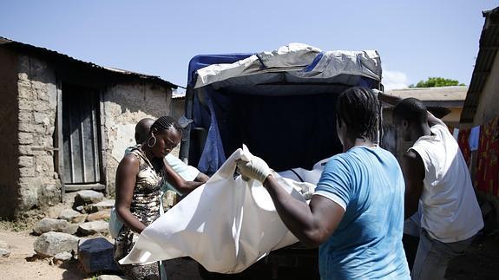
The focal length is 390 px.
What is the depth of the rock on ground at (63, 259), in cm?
489.1
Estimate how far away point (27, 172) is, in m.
6.605
